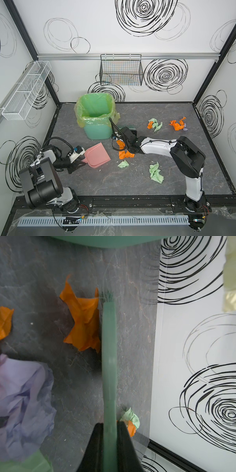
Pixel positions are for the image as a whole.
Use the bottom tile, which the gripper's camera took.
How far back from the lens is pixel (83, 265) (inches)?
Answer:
About 5.5 inches.
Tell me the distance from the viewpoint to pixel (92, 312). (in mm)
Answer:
It's 153 millimeters away.
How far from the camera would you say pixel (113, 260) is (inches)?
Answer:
Pixel (113, 260) sits about 7.1 inches away.
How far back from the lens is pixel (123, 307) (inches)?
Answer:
It's 8.9 inches away.
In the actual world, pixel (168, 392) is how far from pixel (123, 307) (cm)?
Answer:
Roughly 40.8 centimeters in a straight line.
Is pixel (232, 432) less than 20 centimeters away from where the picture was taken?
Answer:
no
